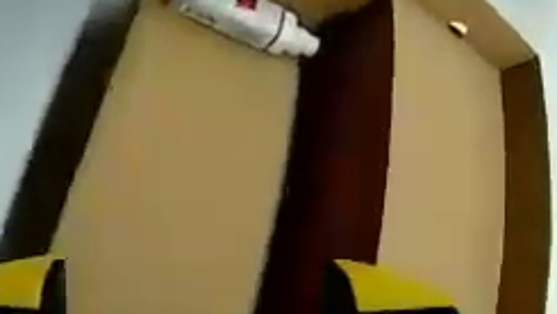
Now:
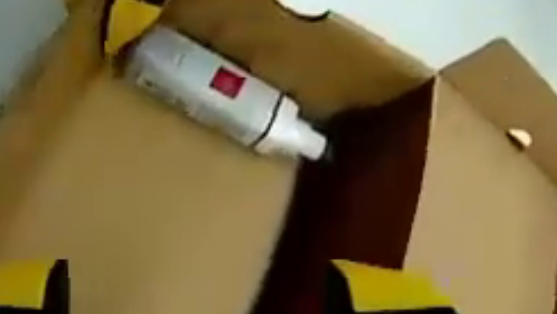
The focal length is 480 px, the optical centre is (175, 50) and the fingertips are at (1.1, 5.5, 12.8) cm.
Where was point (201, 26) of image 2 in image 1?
out of view
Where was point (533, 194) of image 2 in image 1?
[474, 72]
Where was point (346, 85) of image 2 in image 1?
out of view
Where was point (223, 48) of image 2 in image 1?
out of view
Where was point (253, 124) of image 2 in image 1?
[266, 33]
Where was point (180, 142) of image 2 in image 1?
[213, 52]
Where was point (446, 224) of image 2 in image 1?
[415, 99]
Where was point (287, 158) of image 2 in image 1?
[292, 56]
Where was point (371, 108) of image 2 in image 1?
[349, 13]
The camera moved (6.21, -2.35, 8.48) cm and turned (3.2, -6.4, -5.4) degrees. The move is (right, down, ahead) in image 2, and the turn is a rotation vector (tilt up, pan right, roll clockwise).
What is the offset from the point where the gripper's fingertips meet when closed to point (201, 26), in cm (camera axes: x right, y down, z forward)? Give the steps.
Match in image 1: out of view, so can't triangulate
Depth by eye ≈ 24.4 cm
Right of the camera = (x − centre x) × depth ÷ focal length = (201 − 175) × 24.4 ÷ 480 = 1.3 cm
Down from the camera = (y − centre y) × depth ÷ focal length = (26 − 50) × 24.4 ÷ 480 = -1.2 cm
From the fingertips = (right, down, depth) − fingertips = (1.3, -1.2, 24.4) − (1.1, 5.5, 12.8) = (0.2, -6.7, 11.6) cm
Between the fingers? no
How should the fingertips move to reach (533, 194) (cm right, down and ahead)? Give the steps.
Match in image 1: (474, 72)
Lens distortion: too large to triangulate
Depth by eye ≈ 20.1 cm
Right of the camera ≈ 19.6 cm
Down from the camera ≈ 7.9 cm
From the fingertips = (right, down, depth) − fingertips = (19.6, 7.9, 20.1) − (1.1, 5.5, 12.8) = (18.5, 2.4, 7.3) cm
Between the fingers? no
